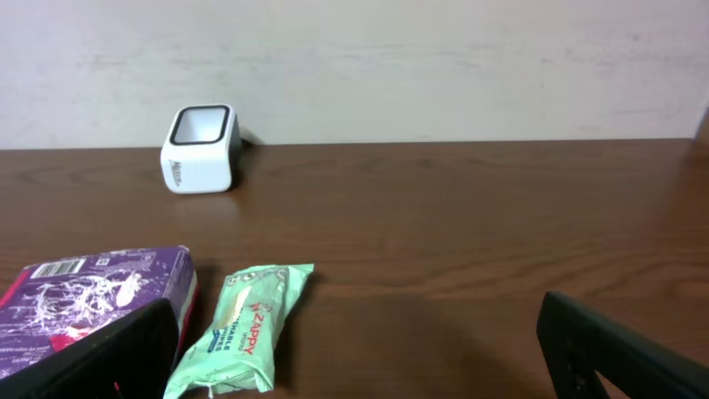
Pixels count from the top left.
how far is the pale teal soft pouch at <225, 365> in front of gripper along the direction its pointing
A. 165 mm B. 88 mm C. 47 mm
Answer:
B. 88 mm
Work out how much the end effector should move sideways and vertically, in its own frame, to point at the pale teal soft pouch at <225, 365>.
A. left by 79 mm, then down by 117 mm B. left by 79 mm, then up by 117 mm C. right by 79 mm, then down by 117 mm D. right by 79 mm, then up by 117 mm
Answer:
A. left by 79 mm, then down by 117 mm
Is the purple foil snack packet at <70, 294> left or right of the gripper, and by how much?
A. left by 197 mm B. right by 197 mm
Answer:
A. left by 197 mm
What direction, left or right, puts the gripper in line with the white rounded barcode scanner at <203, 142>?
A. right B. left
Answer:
B. left
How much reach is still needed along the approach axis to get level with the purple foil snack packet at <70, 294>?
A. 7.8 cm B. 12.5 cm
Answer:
B. 12.5 cm
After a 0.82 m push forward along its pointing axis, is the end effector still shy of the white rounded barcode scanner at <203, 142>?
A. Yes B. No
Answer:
B. No
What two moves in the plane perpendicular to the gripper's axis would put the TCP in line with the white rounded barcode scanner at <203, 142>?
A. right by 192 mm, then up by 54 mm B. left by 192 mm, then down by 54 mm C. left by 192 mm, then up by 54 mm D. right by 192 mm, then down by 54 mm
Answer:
B. left by 192 mm, then down by 54 mm
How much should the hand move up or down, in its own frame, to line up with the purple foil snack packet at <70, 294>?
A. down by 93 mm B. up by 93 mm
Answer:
A. down by 93 mm
